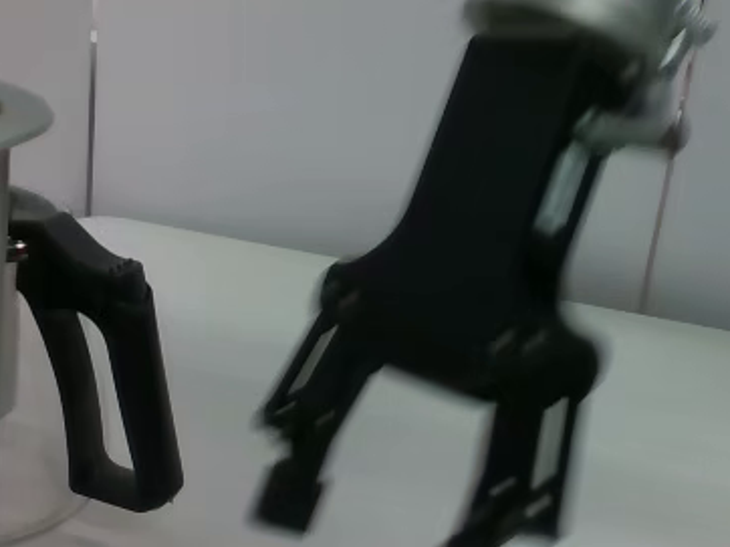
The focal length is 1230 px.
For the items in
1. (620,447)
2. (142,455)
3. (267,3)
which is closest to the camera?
(142,455)

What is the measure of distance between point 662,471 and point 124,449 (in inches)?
9.79

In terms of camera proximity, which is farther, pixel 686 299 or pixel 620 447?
pixel 686 299

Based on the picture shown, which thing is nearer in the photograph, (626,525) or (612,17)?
(612,17)

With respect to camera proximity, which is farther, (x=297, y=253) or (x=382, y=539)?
(x=297, y=253)

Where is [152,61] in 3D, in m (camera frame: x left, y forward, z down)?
(0.143, 0.846, -0.143)

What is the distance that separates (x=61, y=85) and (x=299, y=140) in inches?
6.19

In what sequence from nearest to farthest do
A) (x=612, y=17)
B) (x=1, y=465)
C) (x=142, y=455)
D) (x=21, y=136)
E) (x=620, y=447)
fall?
(x=21, y=136)
(x=612, y=17)
(x=142, y=455)
(x=1, y=465)
(x=620, y=447)

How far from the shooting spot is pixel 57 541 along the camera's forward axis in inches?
18.37

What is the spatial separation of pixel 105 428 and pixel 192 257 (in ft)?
0.911

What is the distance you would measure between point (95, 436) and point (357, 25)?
428 mm

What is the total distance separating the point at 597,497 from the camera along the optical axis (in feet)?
1.784

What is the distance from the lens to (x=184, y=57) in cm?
84.1

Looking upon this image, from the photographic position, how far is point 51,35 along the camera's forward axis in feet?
2.612

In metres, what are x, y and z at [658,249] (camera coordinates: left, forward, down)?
(-0.196, 0.815, -0.016)

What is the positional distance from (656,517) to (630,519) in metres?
0.012

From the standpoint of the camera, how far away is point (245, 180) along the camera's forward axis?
858 millimetres

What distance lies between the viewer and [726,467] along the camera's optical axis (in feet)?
1.927

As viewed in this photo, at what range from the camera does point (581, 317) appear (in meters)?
0.777

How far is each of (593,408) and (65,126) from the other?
41.7cm

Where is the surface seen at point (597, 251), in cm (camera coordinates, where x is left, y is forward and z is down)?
(-15.7, 82.4, -1.5)

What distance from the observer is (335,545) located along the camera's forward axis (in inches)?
18.99

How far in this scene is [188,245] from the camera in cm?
83.5
